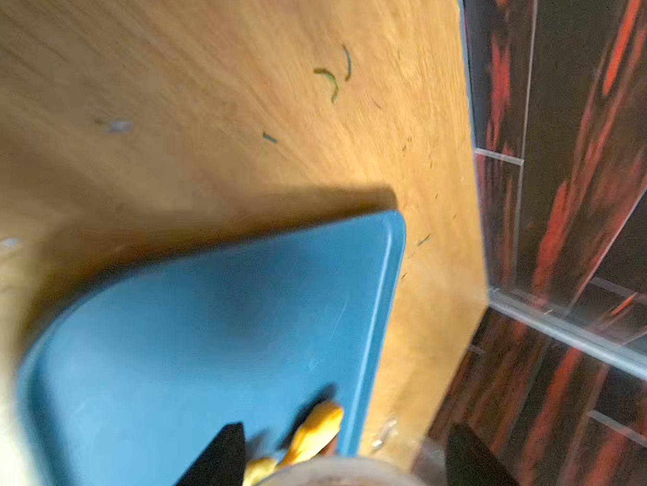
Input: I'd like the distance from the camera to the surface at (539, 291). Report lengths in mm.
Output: Approx. 614 mm
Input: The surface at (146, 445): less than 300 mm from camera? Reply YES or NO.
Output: YES
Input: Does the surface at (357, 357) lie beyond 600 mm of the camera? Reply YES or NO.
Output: NO
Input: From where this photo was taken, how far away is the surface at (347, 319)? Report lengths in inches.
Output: Approx. 9.6 in
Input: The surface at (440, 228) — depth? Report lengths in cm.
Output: Approx. 33.8 cm
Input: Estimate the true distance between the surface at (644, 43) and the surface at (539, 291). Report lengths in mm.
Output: Approx. 520 mm
